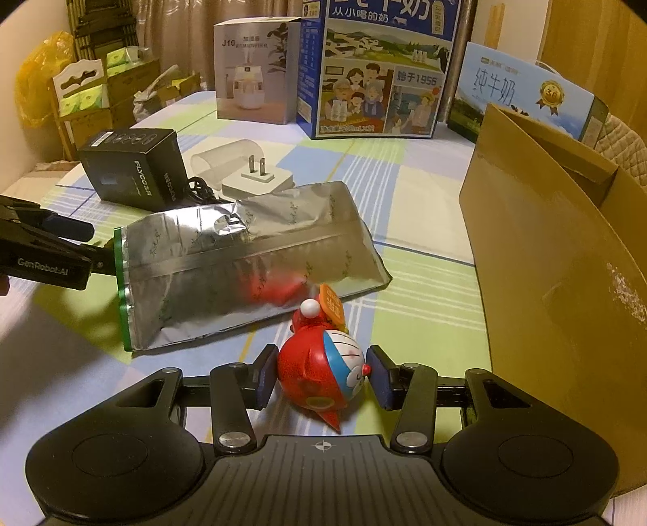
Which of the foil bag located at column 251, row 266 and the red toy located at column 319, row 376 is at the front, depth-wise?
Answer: red toy
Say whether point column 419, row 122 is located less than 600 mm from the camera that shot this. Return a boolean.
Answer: true
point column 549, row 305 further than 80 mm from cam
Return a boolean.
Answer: true
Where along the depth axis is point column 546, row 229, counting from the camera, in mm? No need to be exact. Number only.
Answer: 138
